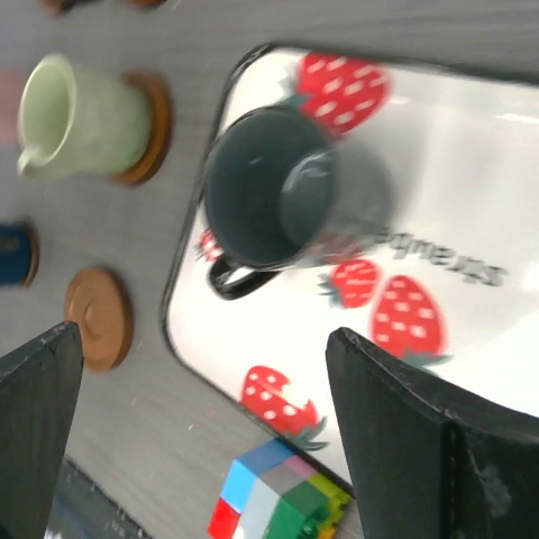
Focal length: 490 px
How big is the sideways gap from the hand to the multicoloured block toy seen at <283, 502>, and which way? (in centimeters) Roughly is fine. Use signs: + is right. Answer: +5
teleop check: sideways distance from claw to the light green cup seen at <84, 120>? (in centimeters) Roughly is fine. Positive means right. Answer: -10
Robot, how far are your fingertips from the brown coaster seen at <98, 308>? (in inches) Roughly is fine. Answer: 15
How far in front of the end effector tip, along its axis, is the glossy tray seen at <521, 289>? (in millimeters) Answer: 81
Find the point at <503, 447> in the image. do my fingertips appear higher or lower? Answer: higher
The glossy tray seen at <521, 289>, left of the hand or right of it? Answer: right
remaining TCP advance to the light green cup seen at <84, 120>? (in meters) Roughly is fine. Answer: 0.26
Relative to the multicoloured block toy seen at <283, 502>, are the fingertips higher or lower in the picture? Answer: higher
